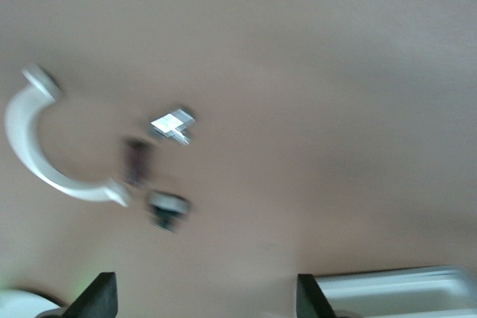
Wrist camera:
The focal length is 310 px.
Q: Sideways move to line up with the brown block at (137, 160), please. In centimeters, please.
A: Centering the tool tip on the brown block at (137, 160) calls for a sideways translation of 11.0 centimeters to the left.
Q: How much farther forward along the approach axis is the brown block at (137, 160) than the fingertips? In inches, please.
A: The fingertips would draw even with the brown block at (137, 160) after a forward move of 10.2 inches.
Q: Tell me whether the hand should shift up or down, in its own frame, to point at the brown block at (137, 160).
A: For pointing at the brown block at (137, 160), the required vertical shift in gripper coordinates is up.
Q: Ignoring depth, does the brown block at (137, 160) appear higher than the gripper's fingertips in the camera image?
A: Yes.
